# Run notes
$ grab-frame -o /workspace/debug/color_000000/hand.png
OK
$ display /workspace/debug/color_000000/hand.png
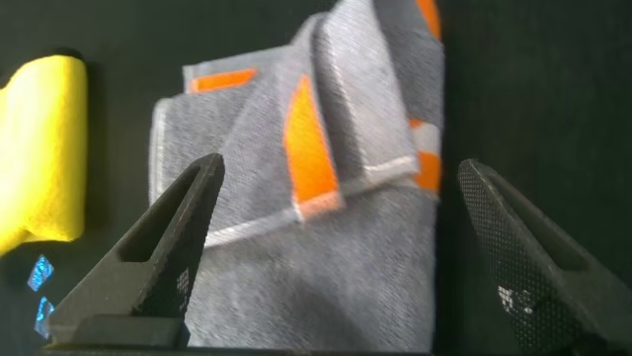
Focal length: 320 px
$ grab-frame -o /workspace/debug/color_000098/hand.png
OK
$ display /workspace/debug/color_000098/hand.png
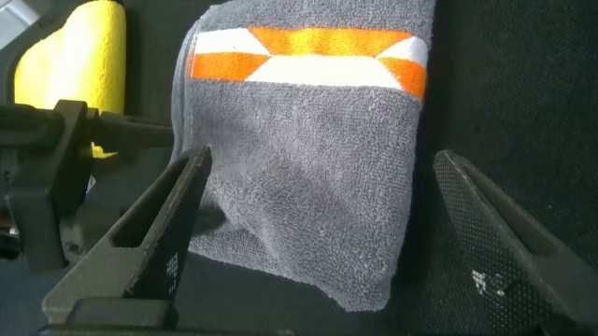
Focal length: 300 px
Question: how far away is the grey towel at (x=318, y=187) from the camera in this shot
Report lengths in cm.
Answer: Around 15.4 cm.

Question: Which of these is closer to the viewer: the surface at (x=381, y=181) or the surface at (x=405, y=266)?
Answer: The surface at (x=381, y=181) is closer to the camera.

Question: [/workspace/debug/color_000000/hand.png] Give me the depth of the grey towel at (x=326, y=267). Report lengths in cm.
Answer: Approximately 14.2 cm.

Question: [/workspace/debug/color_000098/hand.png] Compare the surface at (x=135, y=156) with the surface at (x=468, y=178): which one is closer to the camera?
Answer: Closer: the surface at (x=468, y=178)

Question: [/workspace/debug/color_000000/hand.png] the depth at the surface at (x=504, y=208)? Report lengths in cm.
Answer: Close to 9.4 cm.

